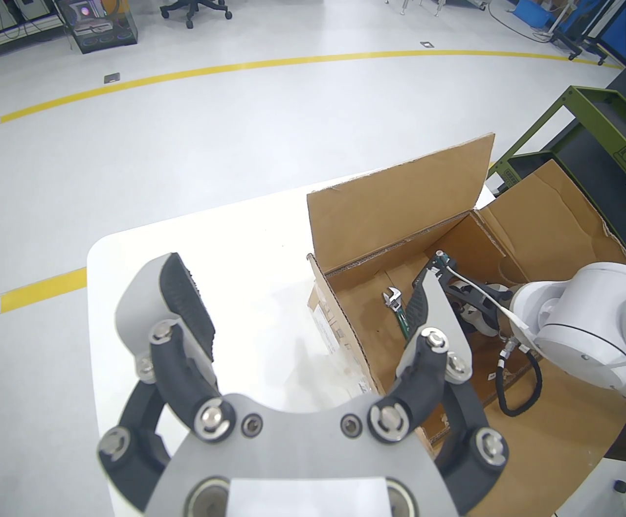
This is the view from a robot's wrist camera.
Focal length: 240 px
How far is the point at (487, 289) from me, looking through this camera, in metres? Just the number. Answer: 0.305
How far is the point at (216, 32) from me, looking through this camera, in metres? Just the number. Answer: 1.999
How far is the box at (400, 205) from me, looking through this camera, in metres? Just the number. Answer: 0.312
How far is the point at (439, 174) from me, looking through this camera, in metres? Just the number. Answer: 0.310
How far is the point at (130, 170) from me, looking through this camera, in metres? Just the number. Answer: 1.289
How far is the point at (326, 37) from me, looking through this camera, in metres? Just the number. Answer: 2.129
